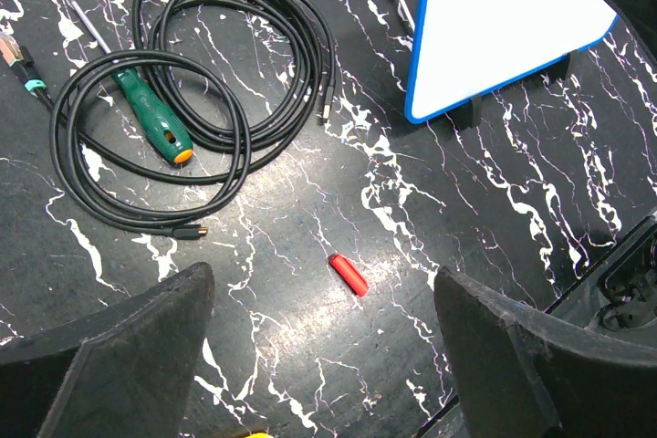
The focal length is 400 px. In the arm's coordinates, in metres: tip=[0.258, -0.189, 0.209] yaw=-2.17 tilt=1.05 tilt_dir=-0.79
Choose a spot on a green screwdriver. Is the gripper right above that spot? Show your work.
Green screwdriver: pixel (157, 118)
Spot straight below the gripper: (251, 275)
Offset right in the picture ~ -0.079 m
Offset up in the picture ~ 0.117 m
Picture right, in the arm's axes = (cos(yaw), sin(yaw)) = (cos(-2.17), sin(-2.17)) = (-0.564, -0.826)
Picture up, in the arm's axes = (-sin(yaw), cos(yaw)) = (0.826, -0.564)
Move = offset right * picture right + offset up * picture up = -0.079 * (-0.564, -0.826) + 0.117 * (0.826, -0.564) = (0.141, -0.001) m
Goal = tip + move = (0.258, -0.189) + (0.141, -0.001) = (0.399, -0.190) m
Length of the move = sqrt(0.141**2 + (-0.001)**2) = 0.141 m
Lined up (within 0.02 m)? 0.141 >= 0.02, so no
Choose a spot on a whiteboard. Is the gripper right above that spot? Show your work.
Whiteboard: pixel (487, 41)
Spot straight below the gripper: (251, 275)
Offset right in the picture ~ 0.186 m
Offset up in the picture ~ 0.203 m
Picture right, in the arm's axes = (cos(yaw), sin(yaw)) = (cos(-2.17), sin(-2.17)) = (-0.564, -0.826)
Picture up, in the arm's axes = (-sin(yaw), cos(yaw)) = (0.826, -0.564)
Move = offset right * picture right + offset up * picture up = 0.186 * (-0.564, -0.826) + 0.203 * (0.826, -0.564) = (0.063, -0.268) m
Goal = tip + move = (0.258, -0.189) + (0.063, -0.268) = (0.321, -0.457) m
Length of the move = sqrt(0.063**2 + (-0.268)**2) = 0.275 m
Lined up (within 0.02 m)? 0.275 >= 0.02, so no
